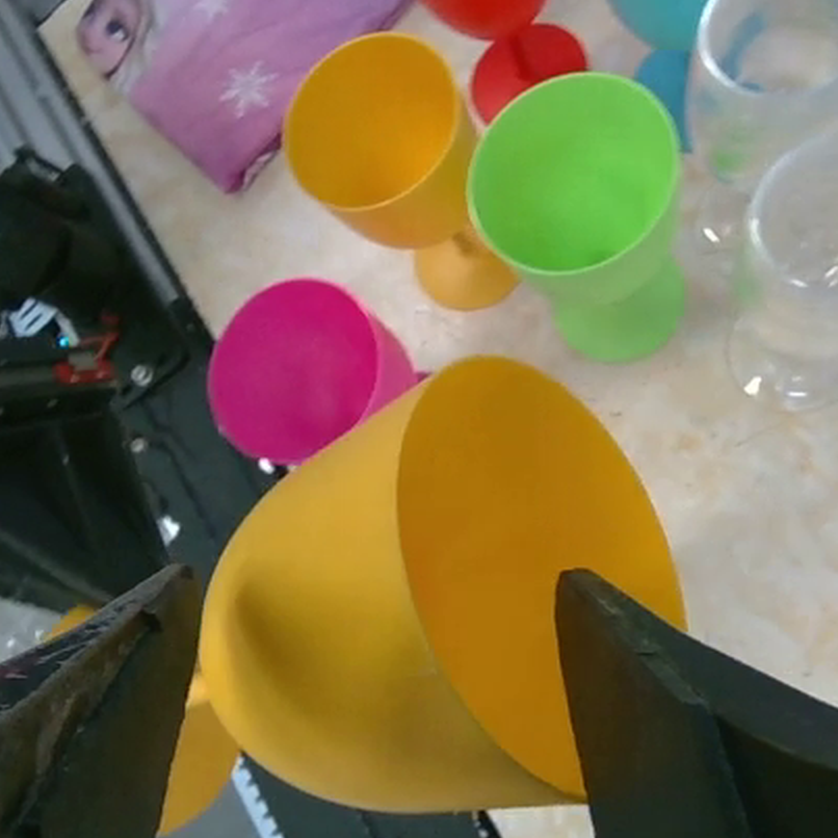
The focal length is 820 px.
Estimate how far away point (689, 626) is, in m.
0.435
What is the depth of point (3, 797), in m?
0.069
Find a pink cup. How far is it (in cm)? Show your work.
Pixel: (306, 364)
Endpoints: (216, 422), (370, 315)
Size in the image = sqrt((370 - 216)^2 + (422 - 315)^2) = 188 px
Real size: about 8.5 cm
Distance = focal length * real size / size in the image = 820 * 8.5 / 188 = 37.1 cm
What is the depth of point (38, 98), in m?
0.652
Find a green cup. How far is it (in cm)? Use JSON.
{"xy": [574, 169], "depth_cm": 37.1}
